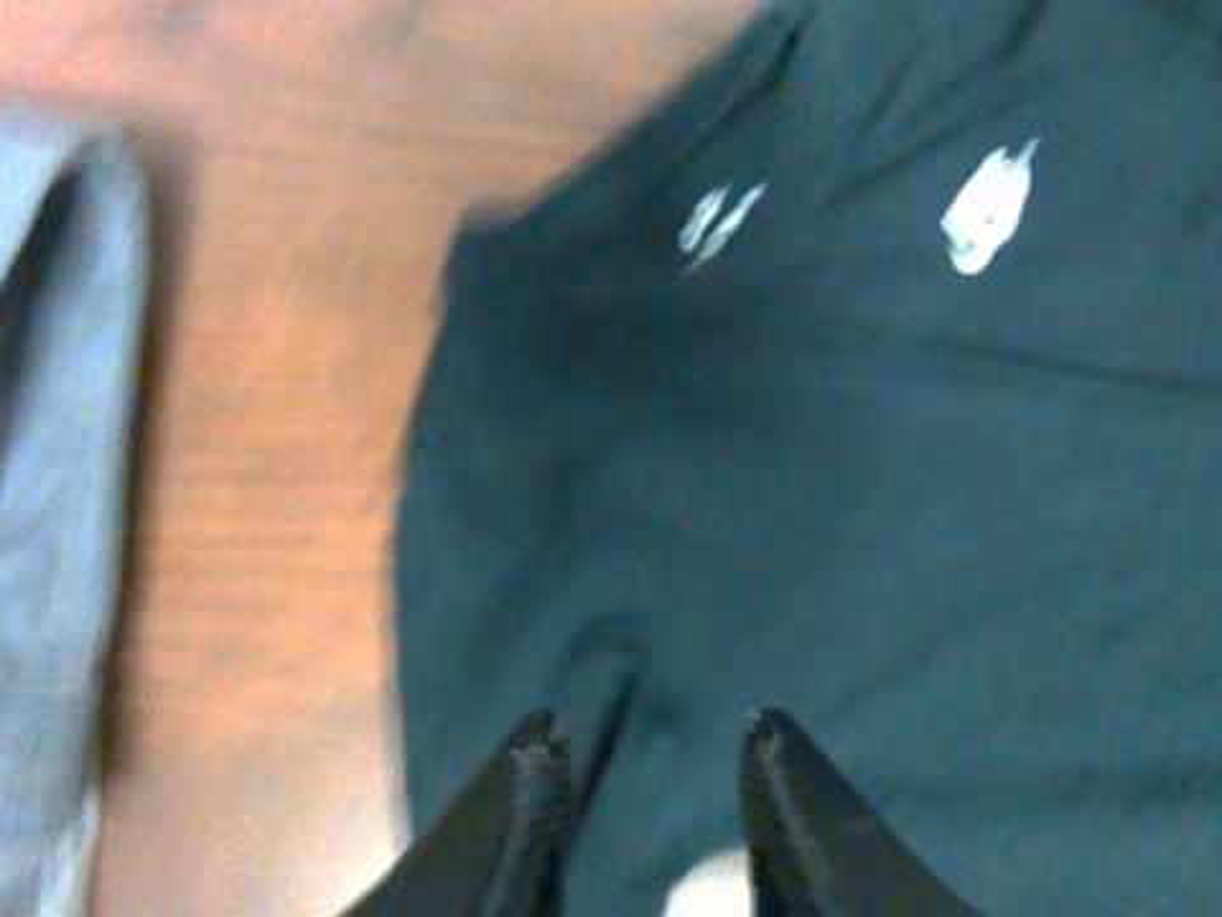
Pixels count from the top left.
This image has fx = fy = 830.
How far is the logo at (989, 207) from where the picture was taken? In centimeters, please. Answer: 32.2cm
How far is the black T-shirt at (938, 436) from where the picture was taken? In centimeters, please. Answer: 30.0cm
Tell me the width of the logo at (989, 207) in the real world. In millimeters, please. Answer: 24mm
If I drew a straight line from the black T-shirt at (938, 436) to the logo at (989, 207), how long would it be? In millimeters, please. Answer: 97mm
